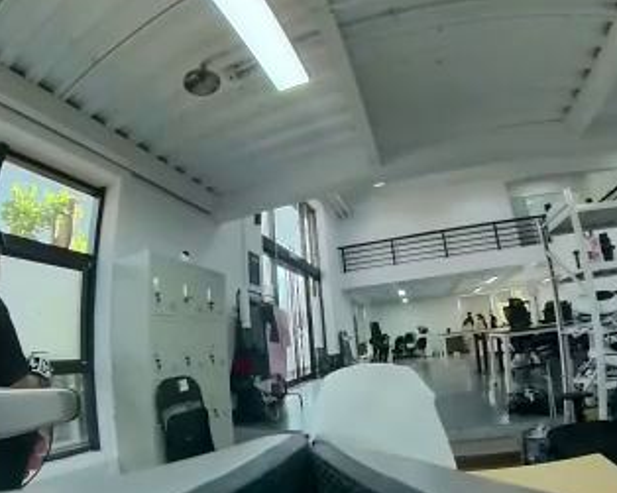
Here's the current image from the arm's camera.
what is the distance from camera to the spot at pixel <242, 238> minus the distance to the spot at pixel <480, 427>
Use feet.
About 6.5 ft.
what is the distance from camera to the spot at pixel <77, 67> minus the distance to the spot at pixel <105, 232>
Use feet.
About -2.2 ft.
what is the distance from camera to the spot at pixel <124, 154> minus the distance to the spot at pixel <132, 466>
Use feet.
About 2.3 ft.
